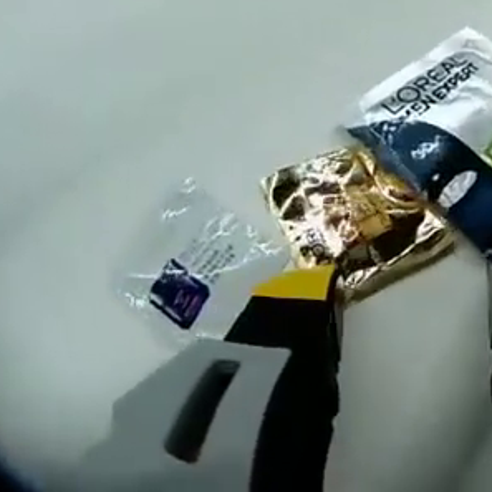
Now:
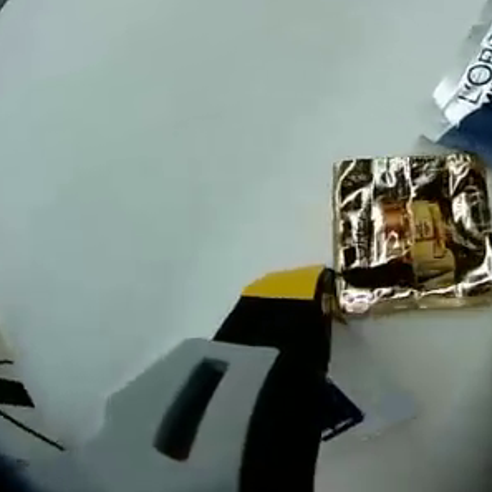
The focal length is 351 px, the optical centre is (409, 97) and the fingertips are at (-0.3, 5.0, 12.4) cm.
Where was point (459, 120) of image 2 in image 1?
[374, 122]
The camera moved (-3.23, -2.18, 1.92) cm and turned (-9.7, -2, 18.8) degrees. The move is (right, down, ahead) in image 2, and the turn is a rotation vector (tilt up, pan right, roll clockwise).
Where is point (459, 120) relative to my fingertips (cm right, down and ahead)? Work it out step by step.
Match in image 1: (374, 122)
Lens distortion: small
Without the rotation = (374, 122) rotated by (9.7, 2, -18.8) degrees = (386, 71)
Shift in x = 386 - 459 = -73 px
Pixels from centre = 386 - 409 = -23 px
Depth = (focal length * move right - pixels from centre * move ahead) / shift = (351 * (-3.23) - (-23) * 1.92) / (-73) = (-1133.73 - (-44.16)) / (-73) = -1089.57 / (-73) = 14.9 cm
Right of the camera = (x - centre x) * depth / focal length = (459 - 409) * 14.9 / 351 = 2.1 cm
Down from the camera = (y - centre y) * depth / focal length = (120 - 97) * 14.9 / 351 = 1.0 cm
From the fingertips = (right, down, depth) - fingertips = (2.1, 1.0, 14.9) - (-0.3, 5.0, 12.4) = (2.4, -4.0, 2.5) cm
Between the fingers? no
